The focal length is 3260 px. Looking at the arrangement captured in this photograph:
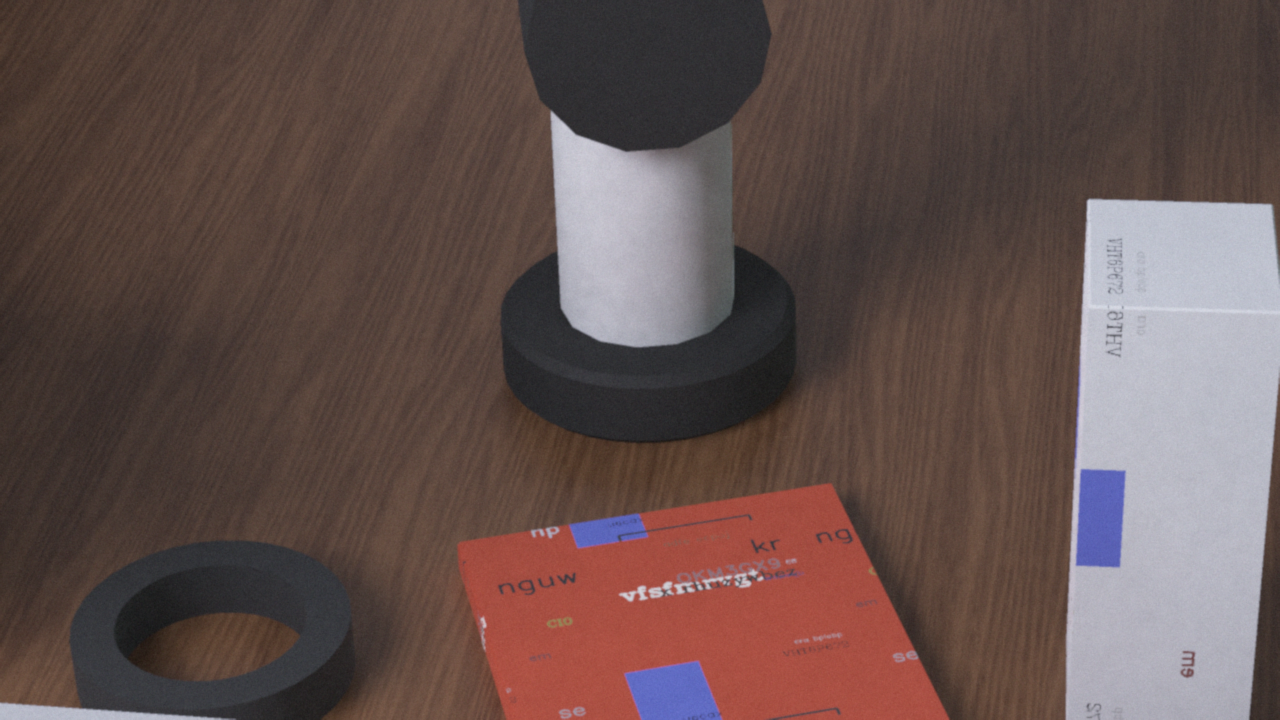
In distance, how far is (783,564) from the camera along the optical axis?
1.33m

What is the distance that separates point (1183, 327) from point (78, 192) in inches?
27.34

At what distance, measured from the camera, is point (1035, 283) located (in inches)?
60.26

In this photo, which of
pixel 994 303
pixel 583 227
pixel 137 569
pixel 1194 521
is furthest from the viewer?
pixel 994 303

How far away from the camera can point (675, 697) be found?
125.4 cm

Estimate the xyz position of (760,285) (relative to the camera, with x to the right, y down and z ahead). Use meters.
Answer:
(0.054, -0.034, 1.469)

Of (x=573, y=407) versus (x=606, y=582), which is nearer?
(x=606, y=582)

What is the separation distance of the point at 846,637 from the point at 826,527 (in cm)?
7.5

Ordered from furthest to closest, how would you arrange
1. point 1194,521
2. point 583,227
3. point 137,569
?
point 583,227, point 137,569, point 1194,521

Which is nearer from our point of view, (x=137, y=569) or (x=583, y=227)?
(x=137, y=569)

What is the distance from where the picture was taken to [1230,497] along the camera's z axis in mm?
1162

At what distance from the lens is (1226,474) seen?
1157mm

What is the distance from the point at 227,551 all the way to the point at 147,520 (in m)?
0.08

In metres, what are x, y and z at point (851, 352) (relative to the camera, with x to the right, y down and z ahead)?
(0.096, -0.003, 1.484)

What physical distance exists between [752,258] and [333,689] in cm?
32.7

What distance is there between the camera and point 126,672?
126.1cm

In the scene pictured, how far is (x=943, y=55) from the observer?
1.73m

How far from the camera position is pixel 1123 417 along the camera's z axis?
3.770ft

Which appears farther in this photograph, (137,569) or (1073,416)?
(1073,416)

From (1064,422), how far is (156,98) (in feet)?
1.81

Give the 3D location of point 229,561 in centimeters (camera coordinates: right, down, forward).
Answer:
(-16.6, 8.2, 132.1)

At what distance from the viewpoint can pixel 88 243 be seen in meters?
1.59
